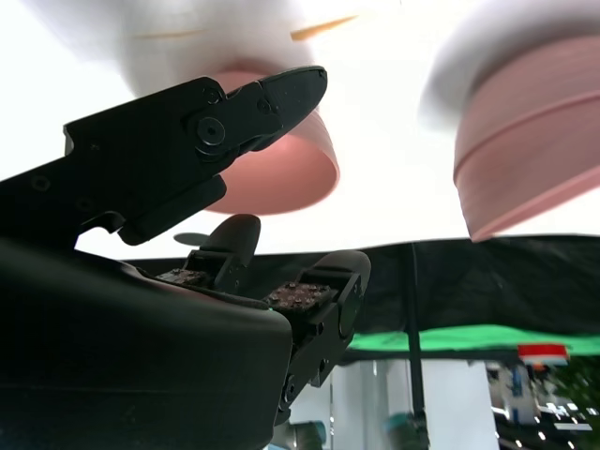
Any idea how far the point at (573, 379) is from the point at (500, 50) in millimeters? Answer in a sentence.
The point at (500, 50) lies at a distance from the point at (573, 379) of about 3841 millimetres.
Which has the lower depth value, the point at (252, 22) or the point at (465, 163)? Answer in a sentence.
For the point at (252, 22) versus the point at (465, 163), closer to the camera is the point at (252, 22).
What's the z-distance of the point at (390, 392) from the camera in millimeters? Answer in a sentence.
Relative to the camera, the point at (390, 392) sits at a depth of 1878 millimetres.
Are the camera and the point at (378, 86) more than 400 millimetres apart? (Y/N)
N
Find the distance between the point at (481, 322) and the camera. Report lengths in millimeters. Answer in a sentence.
In camera coordinates, the point at (481, 322) has a depth of 791 millimetres.
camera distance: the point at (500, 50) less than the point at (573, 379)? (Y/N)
Y
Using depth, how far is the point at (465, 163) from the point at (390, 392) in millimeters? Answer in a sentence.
As the crow flies, the point at (465, 163) to the point at (390, 392) is 1912 millimetres.
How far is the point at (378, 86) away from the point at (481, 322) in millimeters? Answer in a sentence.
From the point at (378, 86) to the point at (481, 322) it is 724 millimetres.
